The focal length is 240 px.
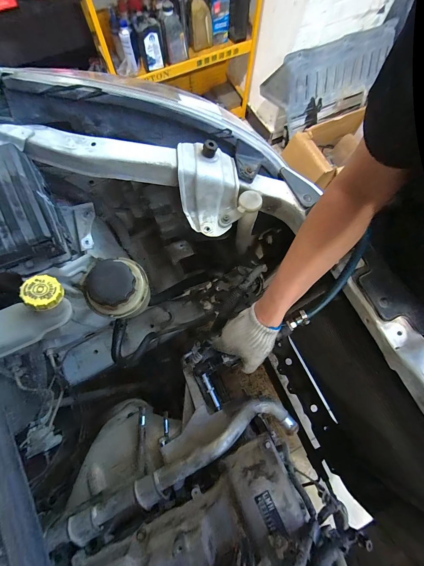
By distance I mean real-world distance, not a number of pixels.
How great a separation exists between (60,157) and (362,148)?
1.449 feet

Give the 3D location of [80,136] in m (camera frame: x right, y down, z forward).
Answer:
(-0.205, -0.228, 0.378)

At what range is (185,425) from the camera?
1.437 ft

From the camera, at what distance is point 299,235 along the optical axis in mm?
396

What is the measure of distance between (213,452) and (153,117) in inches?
21.58

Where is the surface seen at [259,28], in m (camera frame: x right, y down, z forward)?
(0.251, -1.351, 1.292)

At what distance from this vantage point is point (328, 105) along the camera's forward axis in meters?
1.43

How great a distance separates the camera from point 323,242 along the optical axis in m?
0.37

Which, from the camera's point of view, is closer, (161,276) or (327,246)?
(327,246)

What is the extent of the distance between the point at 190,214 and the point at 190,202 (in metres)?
0.02

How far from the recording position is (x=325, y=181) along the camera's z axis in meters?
1.32

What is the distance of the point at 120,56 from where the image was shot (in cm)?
126.0

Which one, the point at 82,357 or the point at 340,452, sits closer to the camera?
the point at 82,357

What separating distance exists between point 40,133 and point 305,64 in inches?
56.46

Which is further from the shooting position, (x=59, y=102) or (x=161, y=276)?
(x=161, y=276)

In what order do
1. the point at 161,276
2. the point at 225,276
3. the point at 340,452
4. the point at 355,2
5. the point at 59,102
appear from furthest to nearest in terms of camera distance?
the point at 355,2 → the point at 340,452 → the point at 161,276 → the point at 225,276 → the point at 59,102

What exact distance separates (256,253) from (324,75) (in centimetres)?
129.4

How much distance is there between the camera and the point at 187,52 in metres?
1.31

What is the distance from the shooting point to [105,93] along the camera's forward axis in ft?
1.20

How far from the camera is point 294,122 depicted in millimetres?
1408

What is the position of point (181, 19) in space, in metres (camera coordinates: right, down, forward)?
(-0.150, -1.304, 1.202)

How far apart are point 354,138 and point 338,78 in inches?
14.25

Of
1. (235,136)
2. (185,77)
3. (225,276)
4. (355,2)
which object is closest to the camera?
(235,136)
